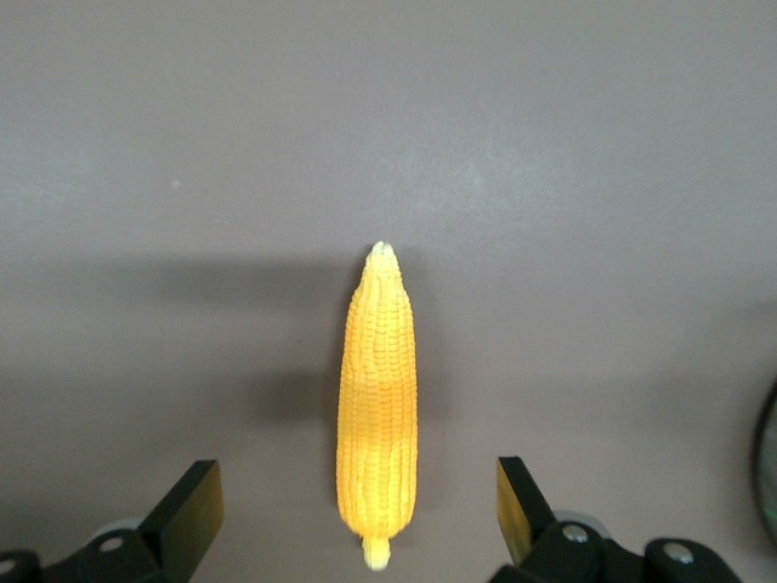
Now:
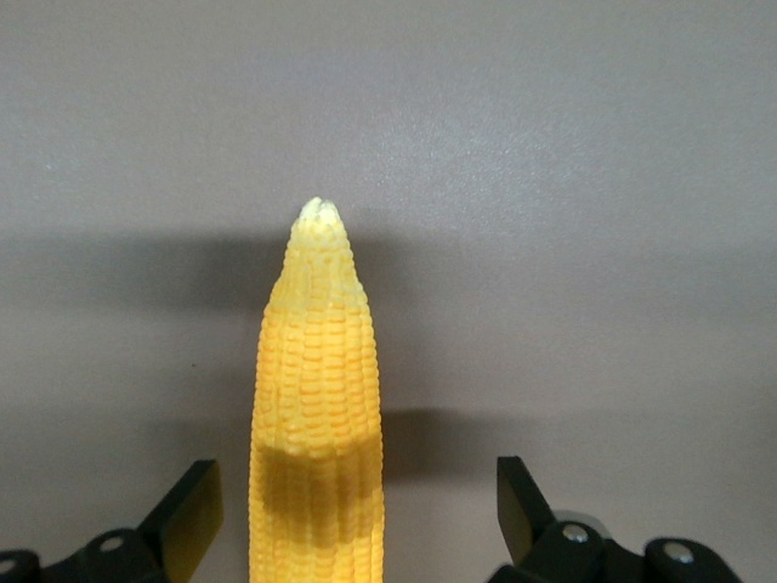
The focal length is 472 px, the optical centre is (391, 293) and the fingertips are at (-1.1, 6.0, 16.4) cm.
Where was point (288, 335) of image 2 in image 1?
[367, 319]
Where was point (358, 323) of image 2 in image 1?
[407, 313]
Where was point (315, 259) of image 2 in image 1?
[381, 276]
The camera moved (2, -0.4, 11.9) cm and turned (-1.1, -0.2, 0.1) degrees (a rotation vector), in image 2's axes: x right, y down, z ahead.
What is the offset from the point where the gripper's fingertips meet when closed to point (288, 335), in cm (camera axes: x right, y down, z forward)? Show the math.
Same point in image 1: (367, 319)
Lens distortion: small
Corrected for the turn = (367, 319) rotated by (1.1, 0.2, -0.1) degrees = (369, 310)
Disparity in x = 369 − 288 = 81 px
Pixels from centre = 369 − 391 = -22 px
Depth = (focal length × move right − pixels from centre × move ahead) ÷ disparity = (472 × 2 − (-22) × 11.9) ÷ 81 = (944 − (-261.8)) ÷ 81 = 1205.8 ÷ 81 = 14.9 cm
Right of the camera = (x − centre x) × depth ÷ focal length = (288 − 391) × 14.9 ÷ 472 = -3.3 cm
Down from the camera = (y − centre y) × depth ÷ focal length = (335 − 293) × 14.9 ÷ 472 = 1.3 cm
Offset = (right, down, depth) − fingertips = (-3.3, 1.3, 14.9) − (-1.1, 6.0, 16.4) = (-2.2, -4.7, -1.5) cm
Between the fingers? no
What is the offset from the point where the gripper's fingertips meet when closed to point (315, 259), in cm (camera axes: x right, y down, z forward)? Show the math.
Same point in image 1: (381, 276)
Lens distortion: small
Corrected for the turn = (381, 276) rotated by (1.1, 0.2, -0.1) degrees = (383, 267)
Disparity in x = 383 − 315 = 68 px
Pixels from centre = 383 − 391 = -8 px
Depth = (focal length × move right − pixels from centre × move ahead) ÷ disparity = (472 × 2 − (-8) × 11.9) ÷ 68 = (944 − (-95.2)) ÷ 68 = 1039.2 ÷ 68 = 15.3 cm
Right of the camera = (x − centre x) × depth ÷ focal length = (315 − 391) × 15.3 ÷ 472 = -2.5 cm
Down from the camera = (y − centre y) × depth ÷ focal length = (259 − 293) × 15.3 ÷ 472 = -1.1 cm
Offset = (right, down, depth) − fingertips = (-2.5, -1.1, 15.3) − (-1.1, 6.0, 16.4) = (-1.4, -7.1, -1.1) cm
Between the fingers? no
